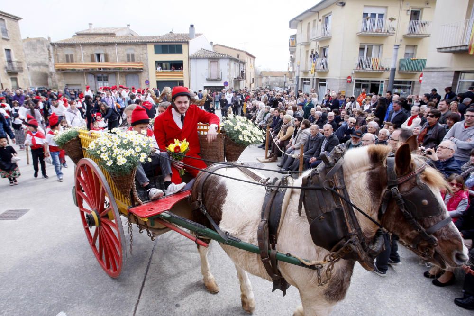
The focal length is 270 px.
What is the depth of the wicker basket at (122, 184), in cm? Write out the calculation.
Opposite edges: (110, 173), (128, 196)
Actual size ≈ 33.2 cm
Size in pixels = √((128 - 110)² + (196 - 173)²) = 29 px
Depth = focal length × actual size / size in pixels = 270 × 33.2 / 29 = 309.1 cm
